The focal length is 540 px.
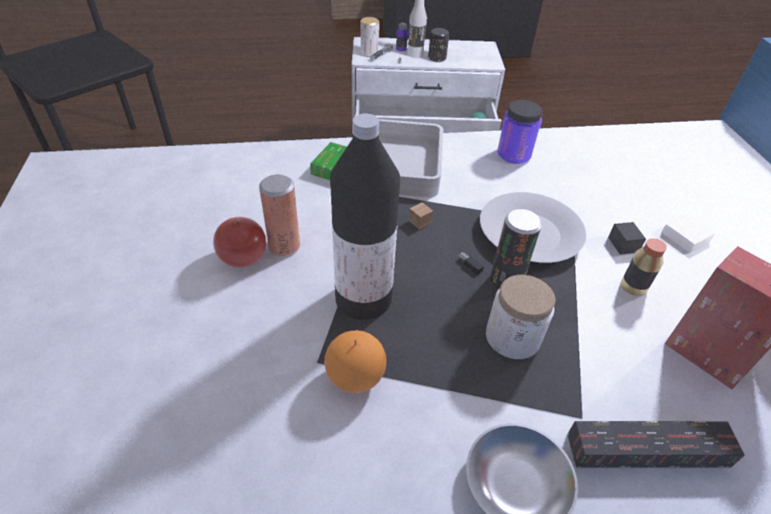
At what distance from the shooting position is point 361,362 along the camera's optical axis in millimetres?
671

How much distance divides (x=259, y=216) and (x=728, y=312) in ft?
2.416

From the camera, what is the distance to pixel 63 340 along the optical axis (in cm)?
76.1

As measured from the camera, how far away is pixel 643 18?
3778 mm

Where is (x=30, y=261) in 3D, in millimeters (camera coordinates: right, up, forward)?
(-572, -7, 866)

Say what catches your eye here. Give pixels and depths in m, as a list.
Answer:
- jar [520, 132]: 1.051 m
- box [728, 319]: 0.700 m

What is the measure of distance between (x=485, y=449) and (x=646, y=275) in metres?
0.387

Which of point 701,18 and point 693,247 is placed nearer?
point 693,247

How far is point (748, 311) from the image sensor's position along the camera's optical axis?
674 mm

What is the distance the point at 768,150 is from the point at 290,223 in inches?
40.38

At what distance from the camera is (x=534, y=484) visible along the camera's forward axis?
0.638 metres

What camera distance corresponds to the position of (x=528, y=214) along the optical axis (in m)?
0.785

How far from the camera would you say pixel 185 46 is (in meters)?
3.202

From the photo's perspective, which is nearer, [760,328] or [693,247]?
[760,328]

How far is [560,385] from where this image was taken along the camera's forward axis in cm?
73.8

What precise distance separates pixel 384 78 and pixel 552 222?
1.186 meters

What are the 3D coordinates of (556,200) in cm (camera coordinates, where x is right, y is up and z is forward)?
(31.6, 10.4, 99.1)

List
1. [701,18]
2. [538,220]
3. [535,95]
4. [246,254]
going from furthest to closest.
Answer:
[701,18] → [535,95] → [246,254] → [538,220]
